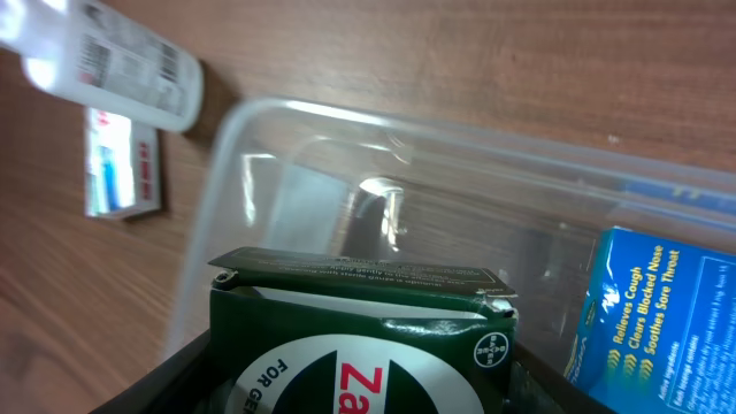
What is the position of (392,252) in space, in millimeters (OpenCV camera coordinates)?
(15, 25, 202)

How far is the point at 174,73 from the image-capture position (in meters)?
0.249

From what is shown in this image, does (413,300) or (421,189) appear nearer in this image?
(413,300)

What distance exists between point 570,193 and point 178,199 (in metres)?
0.246

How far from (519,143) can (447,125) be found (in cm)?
3.7

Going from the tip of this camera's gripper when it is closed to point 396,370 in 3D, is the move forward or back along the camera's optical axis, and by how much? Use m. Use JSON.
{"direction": "back", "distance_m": 0.027}

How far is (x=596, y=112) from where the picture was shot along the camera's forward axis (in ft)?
0.562

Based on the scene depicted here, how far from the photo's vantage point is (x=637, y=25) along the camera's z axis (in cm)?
16.8

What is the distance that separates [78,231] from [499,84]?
33.5 centimetres

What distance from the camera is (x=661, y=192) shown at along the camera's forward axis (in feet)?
0.521

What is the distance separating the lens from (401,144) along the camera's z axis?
205 millimetres

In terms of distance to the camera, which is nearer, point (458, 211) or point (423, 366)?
point (423, 366)

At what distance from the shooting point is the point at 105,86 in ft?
0.701

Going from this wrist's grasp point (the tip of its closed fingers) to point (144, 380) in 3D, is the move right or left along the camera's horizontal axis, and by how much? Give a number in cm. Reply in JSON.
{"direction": "left", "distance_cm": 3.7}

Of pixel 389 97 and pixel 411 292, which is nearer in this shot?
pixel 411 292

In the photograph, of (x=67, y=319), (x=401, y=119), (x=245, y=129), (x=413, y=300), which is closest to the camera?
(x=413, y=300)

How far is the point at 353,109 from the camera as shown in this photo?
21.9 centimetres

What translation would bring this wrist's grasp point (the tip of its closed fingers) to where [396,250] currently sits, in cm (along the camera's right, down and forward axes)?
(1.7, -1.1, 10.6)

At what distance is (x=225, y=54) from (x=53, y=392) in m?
0.301

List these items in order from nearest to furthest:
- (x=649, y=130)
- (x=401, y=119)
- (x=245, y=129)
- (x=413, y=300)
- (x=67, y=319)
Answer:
(x=413, y=300) < (x=649, y=130) < (x=401, y=119) < (x=245, y=129) < (x=67, y=319)

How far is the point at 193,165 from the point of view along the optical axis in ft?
0.862

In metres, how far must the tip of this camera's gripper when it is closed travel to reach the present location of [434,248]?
0.106

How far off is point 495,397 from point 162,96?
26.0 cm

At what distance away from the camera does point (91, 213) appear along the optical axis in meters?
0.266

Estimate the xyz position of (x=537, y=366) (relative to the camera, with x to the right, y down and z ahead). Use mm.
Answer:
(32, 30, 69)

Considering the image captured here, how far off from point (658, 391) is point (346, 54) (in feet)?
0.698

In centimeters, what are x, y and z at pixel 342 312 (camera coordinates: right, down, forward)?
(-0.4, 1.9, 6.8)
